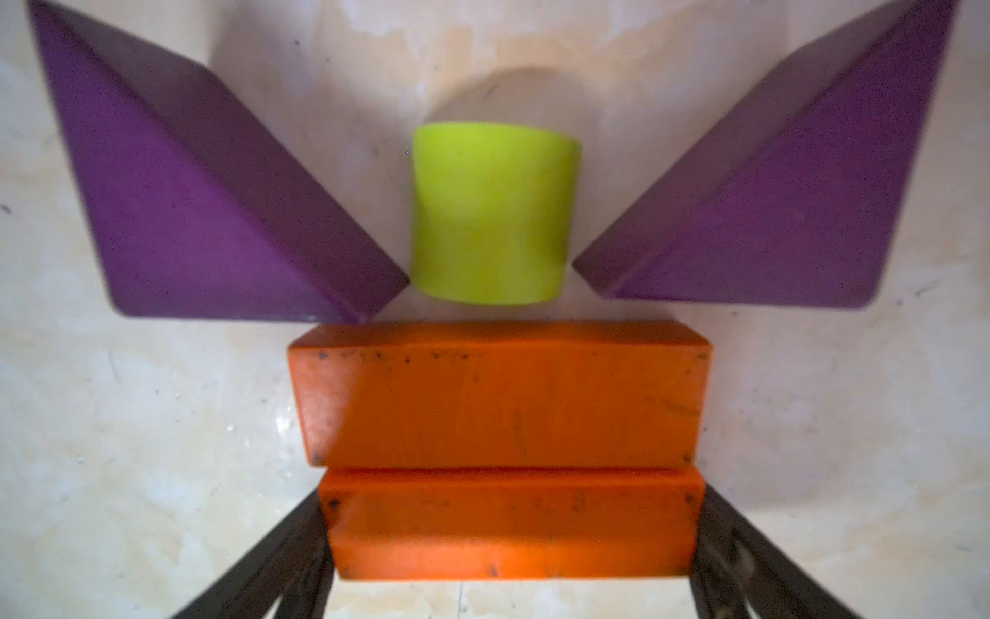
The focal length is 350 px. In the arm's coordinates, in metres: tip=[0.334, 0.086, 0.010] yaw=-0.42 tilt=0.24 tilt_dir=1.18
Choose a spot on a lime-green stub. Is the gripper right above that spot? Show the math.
Lime-green stub: at (493, 215)
Spot straight below the gripper: (497, 504)
Gap right in the image ≈ -0.001 m
Gap up in the image ≈ 0.072 m
Image right, in the arm's axes = (cos(yaw), sin(yaw)) = (cos(-0.42), sin(-0.42)) = (0.913, -0.408)
Image up, in the arm's axes = (-sin(yaw), cos(yaw)) = (0.408, 0.913)
Move = gap right × image right + gap up × image up = -0.001 × (0.913, -0.408) + 0.072 × (0.408, 0.913) = (0.028, 0.066) m
Target = tip + move = (0.334, 0.086) + (0.028, 0.066) = (0.362, 0.152) m
Distance to move = √(0.028² + 0.066²) = 0.072 m
Lined up (within 0.02 m)? 0.072 ≥ 0.02, so no
